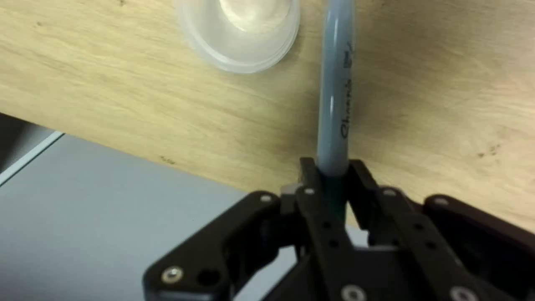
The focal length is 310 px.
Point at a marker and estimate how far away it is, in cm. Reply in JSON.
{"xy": [335, 88], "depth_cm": 14.3}
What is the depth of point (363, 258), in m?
0.090
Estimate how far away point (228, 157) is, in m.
0.481
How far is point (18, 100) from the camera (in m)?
0.489
